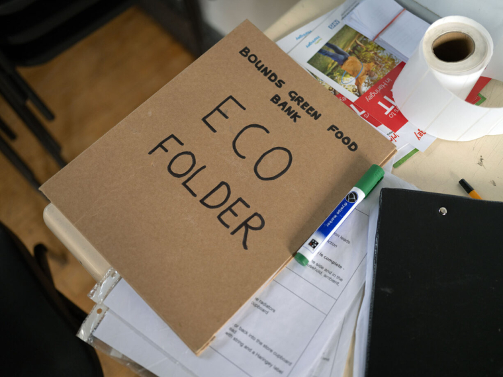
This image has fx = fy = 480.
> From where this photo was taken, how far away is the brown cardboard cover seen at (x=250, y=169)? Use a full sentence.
In camera coordinates, the brown cardboard cover seen at (x=250, y=169) has a depth of 52.0 cm.
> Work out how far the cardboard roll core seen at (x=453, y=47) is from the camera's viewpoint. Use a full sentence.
The camera sees the cardboard roll core seen at (x=453, y=47) at a depth of 54.6 cm.
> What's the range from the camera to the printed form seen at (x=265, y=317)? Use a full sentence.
The printed form seen at (x=265, y=317) lies at roughly 49.2 cm from the camera.
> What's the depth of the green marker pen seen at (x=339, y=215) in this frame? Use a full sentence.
The distance from the camera to the green marker pen seen at (x=339, y=215) is 50.5 cm.
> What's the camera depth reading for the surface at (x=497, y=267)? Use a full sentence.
The surface at (x=497, y=267) appears at a camera distance of 47.3 cm.
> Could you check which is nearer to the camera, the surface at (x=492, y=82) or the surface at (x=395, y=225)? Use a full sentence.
Comparing the surface at (x=492, y=82) and the surface at (x=395, y=225), the smaller distance from the camera belongs to the surface at (x=395, y=225).
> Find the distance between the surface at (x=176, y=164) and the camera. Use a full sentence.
Relative to the camera, the surface at (x=176, y=164) sits at a depth of 52.0 cm.
